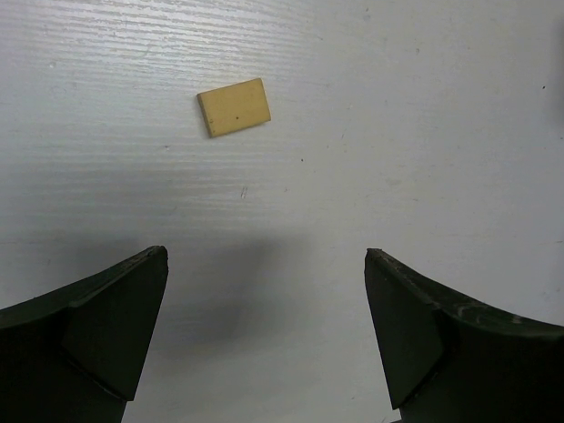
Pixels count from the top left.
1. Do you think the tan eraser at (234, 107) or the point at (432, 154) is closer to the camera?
tan eraser at (234, 107)
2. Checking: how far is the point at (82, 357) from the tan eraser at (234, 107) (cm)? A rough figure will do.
13
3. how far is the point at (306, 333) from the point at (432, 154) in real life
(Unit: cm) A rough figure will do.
15
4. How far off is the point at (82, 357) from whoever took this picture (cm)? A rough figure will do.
9
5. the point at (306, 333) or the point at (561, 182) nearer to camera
point at (306, 333)
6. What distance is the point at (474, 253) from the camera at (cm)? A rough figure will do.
29
